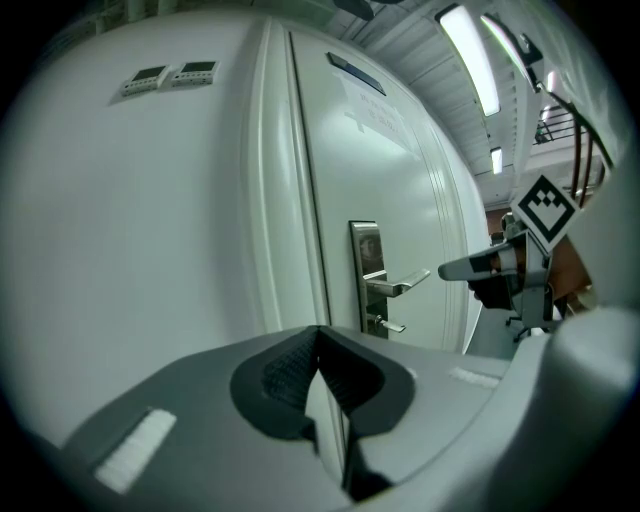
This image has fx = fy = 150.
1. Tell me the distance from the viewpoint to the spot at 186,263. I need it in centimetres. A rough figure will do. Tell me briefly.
Looks like 14 cm.
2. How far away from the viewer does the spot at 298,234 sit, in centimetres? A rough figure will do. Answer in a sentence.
It's about 21 cm away.
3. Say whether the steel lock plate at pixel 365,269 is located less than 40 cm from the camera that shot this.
yes
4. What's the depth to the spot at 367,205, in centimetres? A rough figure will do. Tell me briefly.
Depth: 28 cm.
